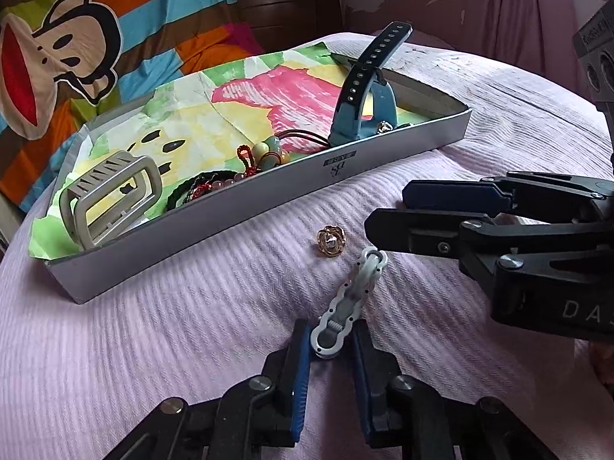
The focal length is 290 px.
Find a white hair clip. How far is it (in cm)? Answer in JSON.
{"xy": [350, 300], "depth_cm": 11.7}
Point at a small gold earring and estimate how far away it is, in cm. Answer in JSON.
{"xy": [331, 242], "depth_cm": 13.9}
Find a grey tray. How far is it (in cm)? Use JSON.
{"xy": [245, 201], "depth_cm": 14.5}
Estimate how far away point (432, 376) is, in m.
0.103
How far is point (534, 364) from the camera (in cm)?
9.9
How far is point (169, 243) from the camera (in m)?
0.133
